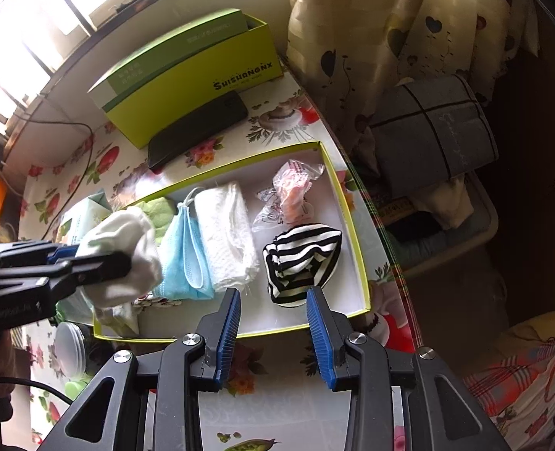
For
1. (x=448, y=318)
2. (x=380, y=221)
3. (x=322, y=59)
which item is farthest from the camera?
(x=448, y=318)

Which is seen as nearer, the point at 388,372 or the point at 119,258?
the point at 388,372

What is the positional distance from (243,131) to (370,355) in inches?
11.14

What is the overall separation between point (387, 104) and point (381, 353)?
49.9cm

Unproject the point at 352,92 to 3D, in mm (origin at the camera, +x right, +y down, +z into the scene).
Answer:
(127, -225, 338)

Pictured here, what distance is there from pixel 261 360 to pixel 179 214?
152mm

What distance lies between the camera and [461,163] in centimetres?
38.3

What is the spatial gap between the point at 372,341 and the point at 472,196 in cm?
62.1

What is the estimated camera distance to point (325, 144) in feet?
0.782

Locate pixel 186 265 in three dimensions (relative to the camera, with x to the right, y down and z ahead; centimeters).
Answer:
(-7.6, 3.3, 18.4)

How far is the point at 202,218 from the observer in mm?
207

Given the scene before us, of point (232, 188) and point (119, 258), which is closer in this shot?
point (119, 258)

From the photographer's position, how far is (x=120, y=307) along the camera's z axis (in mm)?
174

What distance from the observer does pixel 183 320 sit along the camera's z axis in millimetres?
200

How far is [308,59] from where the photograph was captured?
0.948 feet

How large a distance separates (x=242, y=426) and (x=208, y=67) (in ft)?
1.408

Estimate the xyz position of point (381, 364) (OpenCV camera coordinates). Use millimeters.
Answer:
(35, 45, 62)

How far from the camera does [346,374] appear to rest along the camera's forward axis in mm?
65

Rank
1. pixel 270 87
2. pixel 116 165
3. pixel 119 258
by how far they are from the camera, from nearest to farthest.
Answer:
pixel 119 258
pixel 270 87
pixel 116 165

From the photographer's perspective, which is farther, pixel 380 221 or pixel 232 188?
pixel 232 188

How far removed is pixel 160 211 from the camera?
223 mm

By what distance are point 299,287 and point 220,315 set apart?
0.085 meters

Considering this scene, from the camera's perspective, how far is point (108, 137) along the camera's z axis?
0.408 metres
